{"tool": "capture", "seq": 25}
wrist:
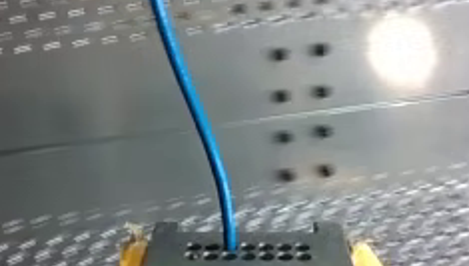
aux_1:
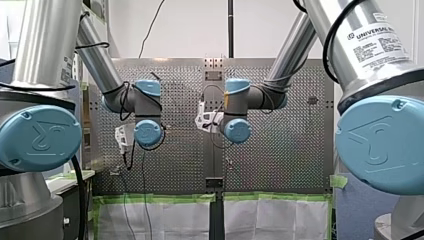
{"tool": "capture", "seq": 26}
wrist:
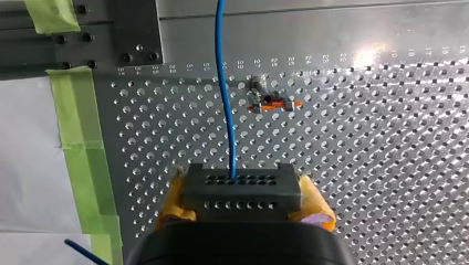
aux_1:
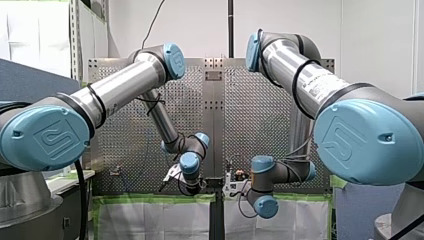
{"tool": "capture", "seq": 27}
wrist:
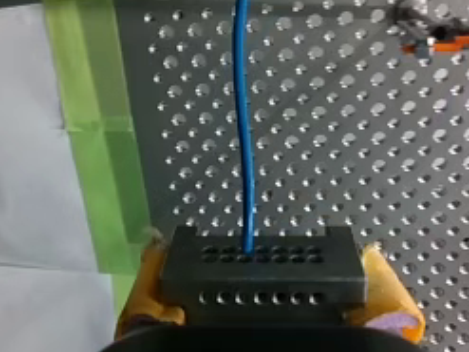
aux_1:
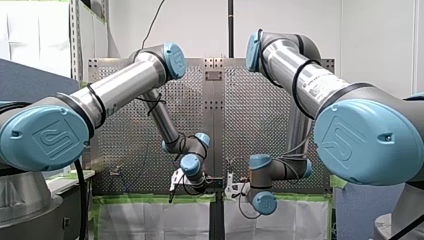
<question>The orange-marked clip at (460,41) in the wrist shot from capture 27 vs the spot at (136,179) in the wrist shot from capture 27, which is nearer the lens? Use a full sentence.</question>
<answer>That would be the orange-marked clip at (460,41) in the wrist shot from capture 27.</answer>
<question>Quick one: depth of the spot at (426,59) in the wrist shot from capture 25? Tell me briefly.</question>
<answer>Looks like 45.4 centimetres.</answer>
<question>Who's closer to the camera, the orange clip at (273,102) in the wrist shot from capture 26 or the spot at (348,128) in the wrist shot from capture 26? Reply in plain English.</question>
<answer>Looks like the orange clip at (273,102) in the wrist shot from capture 26.</answer>
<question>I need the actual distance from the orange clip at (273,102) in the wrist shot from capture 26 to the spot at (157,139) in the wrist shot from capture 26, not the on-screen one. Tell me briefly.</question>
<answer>roughly 20.9 centimetres</answer>
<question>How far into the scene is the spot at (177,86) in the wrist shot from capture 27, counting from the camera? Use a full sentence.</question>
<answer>The camera is 40.3 centimetres from the spot at (177,86) in the wrist shot from capture 27.</answer>
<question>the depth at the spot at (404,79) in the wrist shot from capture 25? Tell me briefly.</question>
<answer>Somewhere near 45.4 centimetres.</answer>
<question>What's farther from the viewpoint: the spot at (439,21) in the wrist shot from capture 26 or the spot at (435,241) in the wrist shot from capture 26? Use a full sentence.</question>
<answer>The spot at (435,241) in the wrist shot from capture 26 is the farther one.</answer>
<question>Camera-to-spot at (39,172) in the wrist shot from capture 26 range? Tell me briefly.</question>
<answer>42.3 centimetres.</answer>
